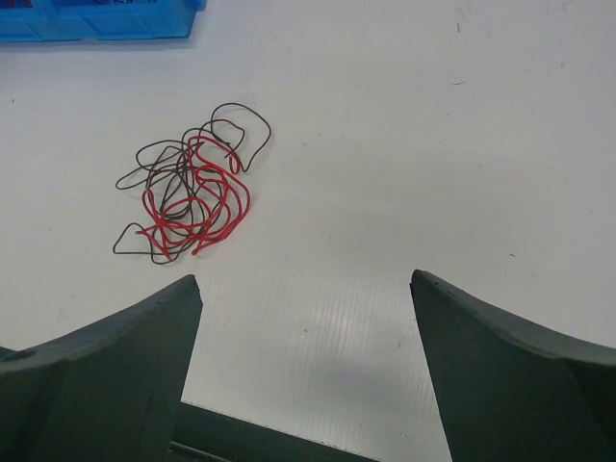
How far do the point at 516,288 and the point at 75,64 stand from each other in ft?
1.810

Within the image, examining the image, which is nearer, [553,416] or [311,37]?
[553,416]

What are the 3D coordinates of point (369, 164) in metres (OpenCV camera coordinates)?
(0.057, -0.069, 0.358)

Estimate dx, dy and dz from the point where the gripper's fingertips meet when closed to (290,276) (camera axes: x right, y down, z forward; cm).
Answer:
(-1.6, 1.9, 19.1)

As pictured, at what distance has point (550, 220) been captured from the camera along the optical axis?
0.315 m

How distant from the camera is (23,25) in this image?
0.438 metres

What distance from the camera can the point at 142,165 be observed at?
40.1cm

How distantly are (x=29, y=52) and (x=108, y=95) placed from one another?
0.502 feet

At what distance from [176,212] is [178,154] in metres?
0.066

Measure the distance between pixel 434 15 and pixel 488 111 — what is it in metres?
0.128

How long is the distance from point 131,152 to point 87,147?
0.059 m

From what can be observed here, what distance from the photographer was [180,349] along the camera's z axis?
12.4 cm

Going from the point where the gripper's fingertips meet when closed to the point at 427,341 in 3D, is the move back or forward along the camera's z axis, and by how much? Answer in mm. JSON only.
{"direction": "back", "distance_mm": 19}

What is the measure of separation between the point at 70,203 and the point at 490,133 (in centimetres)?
43.5

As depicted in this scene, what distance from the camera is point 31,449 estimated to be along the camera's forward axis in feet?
0.204

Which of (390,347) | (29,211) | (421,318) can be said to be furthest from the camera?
(29,211)

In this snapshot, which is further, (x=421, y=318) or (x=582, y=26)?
(x=582, y=26)

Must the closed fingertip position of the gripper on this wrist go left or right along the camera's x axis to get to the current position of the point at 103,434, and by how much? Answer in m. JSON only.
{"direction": "left", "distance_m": 0.042}

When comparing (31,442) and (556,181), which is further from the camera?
(556,181)

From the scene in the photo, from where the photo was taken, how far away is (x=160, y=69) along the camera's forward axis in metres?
0.437

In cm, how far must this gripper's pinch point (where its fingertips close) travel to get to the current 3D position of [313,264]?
19.0

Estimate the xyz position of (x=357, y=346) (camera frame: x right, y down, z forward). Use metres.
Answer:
(0.041, 0.092, 0.313)

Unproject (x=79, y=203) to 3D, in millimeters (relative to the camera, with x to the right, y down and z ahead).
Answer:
(-248, -35, 402)

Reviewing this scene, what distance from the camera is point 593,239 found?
12.03 inches

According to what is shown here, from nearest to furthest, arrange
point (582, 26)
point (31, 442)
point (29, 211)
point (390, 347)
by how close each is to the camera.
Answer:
point (31, 442), point (390, 347), point (582, 26), point (29, 211)

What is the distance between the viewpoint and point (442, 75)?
373 mm

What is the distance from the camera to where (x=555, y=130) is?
337 mm
